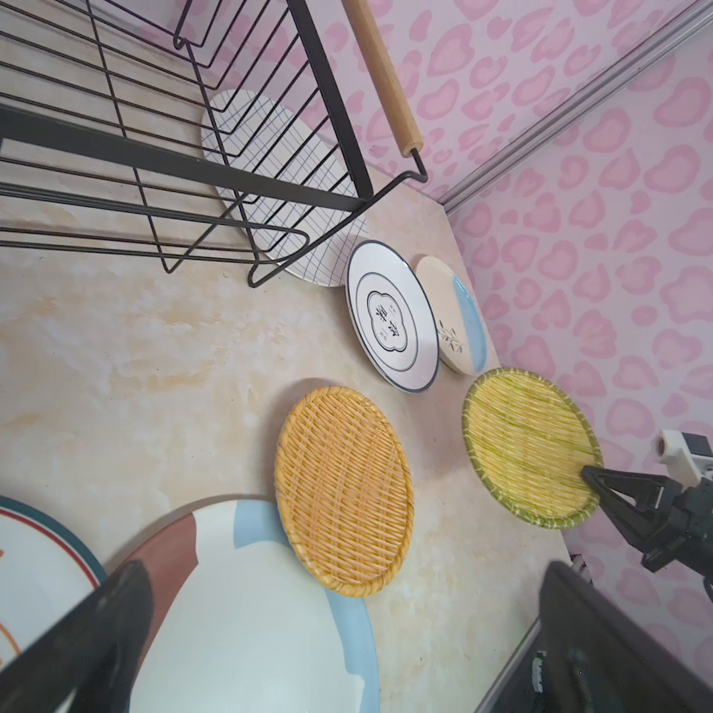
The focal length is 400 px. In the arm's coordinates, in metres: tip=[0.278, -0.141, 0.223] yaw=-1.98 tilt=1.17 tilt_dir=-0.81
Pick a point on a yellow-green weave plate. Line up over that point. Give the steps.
Yellow-green weave plate: at (529, 437)
Where the gripper would land: (79, 607)
Gap right in the image ≈ 0.400 m
Gap up in the image ≈ 0.163 m
Image right, in the arm's axes = (cos(yaw), sin(yaw)) = (cos(-1.98), sin(-1.98)) = (-0.398, -0.917)
Image up, in the arm's axes = (-sin(yaw), cos(yaw)) = (0.917, -0.398)
Move = gap right · image right + gap up · image up = 0.400 · (-0.398, -0.917) + 0.163 · (0.917, -0.398) = (-0.010, -0.432) m
Goal = tip + move = (0.278, -0.141) + (-0.010, -0.432) = (0.268, -0.573) m
Length of the move = √((-0.010)² + (-0.432)²) = 0.432 m
Lined up before the move (within 0.02 m)? 0.432 ≥ 0.02, so no
